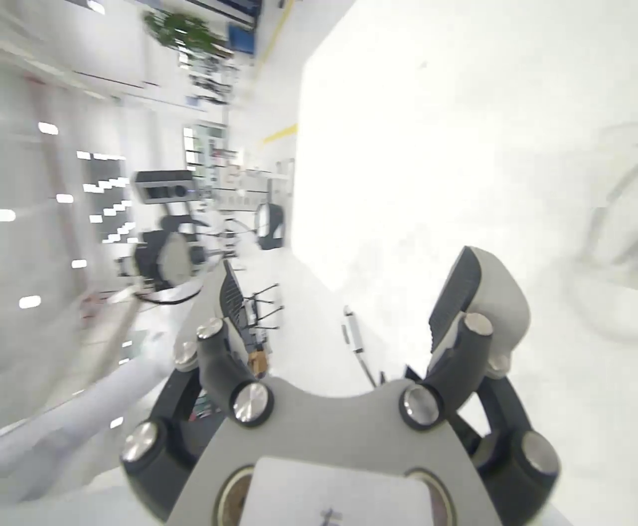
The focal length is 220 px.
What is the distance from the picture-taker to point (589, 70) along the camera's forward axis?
164mm

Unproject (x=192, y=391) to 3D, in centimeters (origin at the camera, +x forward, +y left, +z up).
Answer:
(7.4, 4.9, -4.9)

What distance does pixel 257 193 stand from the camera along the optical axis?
3522 mm

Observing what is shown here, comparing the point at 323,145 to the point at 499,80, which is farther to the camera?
the point at 323,145

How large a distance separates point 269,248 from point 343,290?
113.54 inches

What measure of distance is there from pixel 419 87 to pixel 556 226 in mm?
238

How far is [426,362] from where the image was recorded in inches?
11.91

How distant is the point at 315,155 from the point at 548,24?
0.484 metres

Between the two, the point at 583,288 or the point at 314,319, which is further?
the point at 314,319

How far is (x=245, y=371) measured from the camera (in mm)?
70

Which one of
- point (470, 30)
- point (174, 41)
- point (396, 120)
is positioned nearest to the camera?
point (470, 30)

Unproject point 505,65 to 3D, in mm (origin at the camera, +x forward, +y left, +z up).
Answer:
(211, -159, 172)

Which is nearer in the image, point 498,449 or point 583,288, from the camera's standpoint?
point 498,449

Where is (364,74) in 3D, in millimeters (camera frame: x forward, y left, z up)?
(402, -48, 311)

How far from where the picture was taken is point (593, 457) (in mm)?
167

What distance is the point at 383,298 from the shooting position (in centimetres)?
37.8

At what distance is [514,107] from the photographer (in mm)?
207

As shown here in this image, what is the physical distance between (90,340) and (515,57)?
8.573m

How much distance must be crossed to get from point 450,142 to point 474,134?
1.08 inches

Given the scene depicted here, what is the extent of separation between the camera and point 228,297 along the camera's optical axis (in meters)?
0.101

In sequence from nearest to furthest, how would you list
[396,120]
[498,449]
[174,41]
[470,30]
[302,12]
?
[498,449]
[470,30]
[396,120]
[302,12]
[174,41]

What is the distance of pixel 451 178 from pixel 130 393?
2.393 ft

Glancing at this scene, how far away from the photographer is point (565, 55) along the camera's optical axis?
0.573 ft
